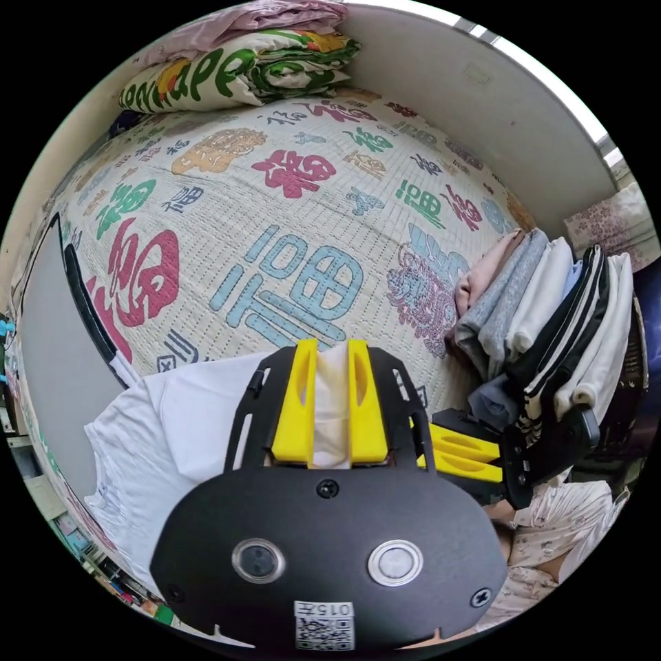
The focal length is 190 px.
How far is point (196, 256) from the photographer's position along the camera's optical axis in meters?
0.24

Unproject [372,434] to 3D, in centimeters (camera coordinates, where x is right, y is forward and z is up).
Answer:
(1.5, 6.8, -3.7)

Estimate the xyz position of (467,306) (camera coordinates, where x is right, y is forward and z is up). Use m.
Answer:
(0.255, 0.312, 0.060)

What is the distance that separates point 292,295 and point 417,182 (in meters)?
0.46

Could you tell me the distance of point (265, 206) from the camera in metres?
0.28

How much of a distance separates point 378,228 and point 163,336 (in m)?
0.40

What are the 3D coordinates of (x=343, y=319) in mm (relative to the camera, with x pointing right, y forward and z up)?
(14, 271, 27)

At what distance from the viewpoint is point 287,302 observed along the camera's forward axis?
0.850ft

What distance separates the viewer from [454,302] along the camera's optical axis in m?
0.33

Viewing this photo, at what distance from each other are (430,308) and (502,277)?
155mm

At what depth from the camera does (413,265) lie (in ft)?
1.03

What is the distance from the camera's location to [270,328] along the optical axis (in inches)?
9.85

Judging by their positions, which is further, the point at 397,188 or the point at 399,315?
the point at 397,188

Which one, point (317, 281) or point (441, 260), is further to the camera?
point (441, 260)

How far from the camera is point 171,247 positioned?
0.773ft

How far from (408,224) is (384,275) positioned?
0.15 meters

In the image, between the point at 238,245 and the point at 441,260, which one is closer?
the point at 238,245

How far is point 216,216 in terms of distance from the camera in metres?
0.26

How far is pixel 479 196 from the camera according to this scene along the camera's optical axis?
1.483 ft

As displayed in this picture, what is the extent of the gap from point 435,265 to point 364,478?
38.7 cm

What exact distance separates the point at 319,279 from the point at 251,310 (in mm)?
107
